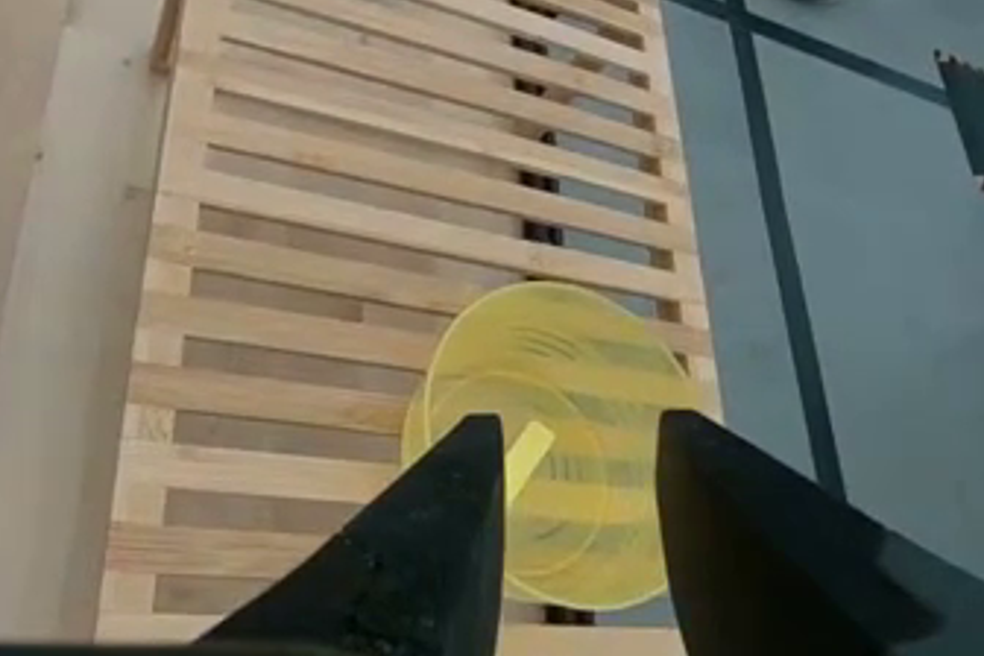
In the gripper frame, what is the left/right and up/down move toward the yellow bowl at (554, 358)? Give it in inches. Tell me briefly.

You'd move 0.7 in right and 3.9 in down.

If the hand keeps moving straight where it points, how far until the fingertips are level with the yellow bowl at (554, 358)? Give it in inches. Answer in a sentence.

To be level with the yellow bowl at (554, 358), the gripper must still advance 9.5 in.

